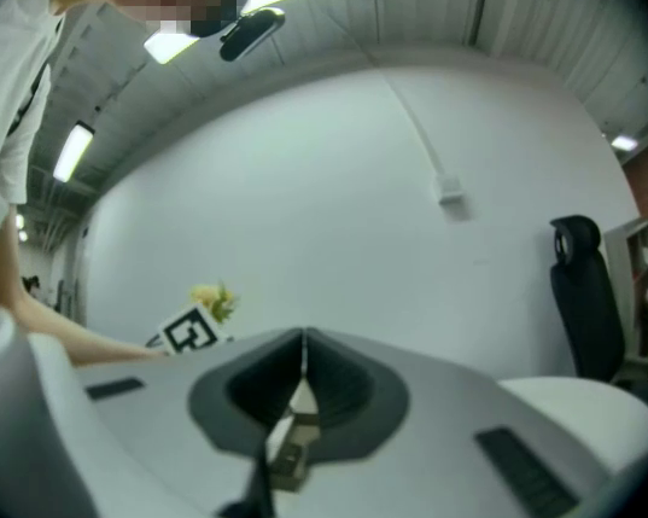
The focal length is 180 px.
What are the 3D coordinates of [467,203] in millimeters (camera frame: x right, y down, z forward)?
(525, -187, 559)

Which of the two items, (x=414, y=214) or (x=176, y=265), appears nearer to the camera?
(x=414, y=214)

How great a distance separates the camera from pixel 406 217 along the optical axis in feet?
1.942

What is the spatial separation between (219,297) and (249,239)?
30.4 centimetres

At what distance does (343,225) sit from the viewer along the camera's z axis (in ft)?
2.051

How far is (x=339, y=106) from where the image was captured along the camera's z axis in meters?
0.707

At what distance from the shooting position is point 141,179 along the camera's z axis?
95.3 cm

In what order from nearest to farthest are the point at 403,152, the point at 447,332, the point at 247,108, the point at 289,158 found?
the point at 447,332 < the point at 403,152 < the point at 289,158 < the point at 247,108

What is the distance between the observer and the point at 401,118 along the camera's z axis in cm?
64.5

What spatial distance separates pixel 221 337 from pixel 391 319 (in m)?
0.505

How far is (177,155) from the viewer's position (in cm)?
88.6

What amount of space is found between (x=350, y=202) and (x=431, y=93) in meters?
0.762

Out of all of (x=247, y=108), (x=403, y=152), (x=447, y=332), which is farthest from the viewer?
(x=247, y=108)

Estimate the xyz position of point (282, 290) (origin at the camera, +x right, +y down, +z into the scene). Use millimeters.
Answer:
(-143, 112, 629)

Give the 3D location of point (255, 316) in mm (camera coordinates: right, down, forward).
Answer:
(-250, 219, 634)

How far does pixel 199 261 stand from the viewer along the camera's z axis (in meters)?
0.713

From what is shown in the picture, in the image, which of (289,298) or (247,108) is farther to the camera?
(247,108)

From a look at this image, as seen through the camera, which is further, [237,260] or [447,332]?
[237,260]

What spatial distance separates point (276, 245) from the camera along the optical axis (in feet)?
2.156

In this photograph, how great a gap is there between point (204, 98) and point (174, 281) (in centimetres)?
155.4

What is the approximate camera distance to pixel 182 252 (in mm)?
740

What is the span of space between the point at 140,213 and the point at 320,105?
136.1 cm

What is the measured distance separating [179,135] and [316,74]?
1092 mm
